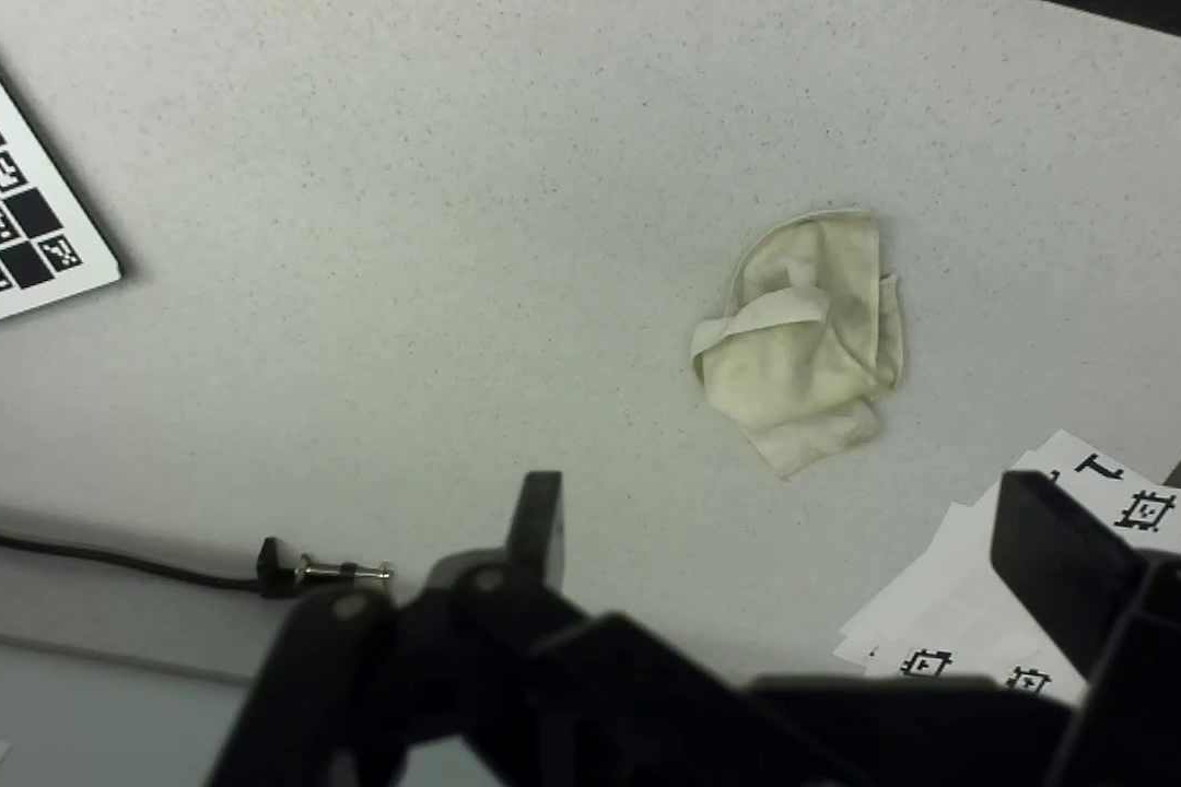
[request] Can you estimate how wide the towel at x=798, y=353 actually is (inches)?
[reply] 5.9 in
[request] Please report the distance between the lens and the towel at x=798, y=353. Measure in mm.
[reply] Somewhere near 539 mm.
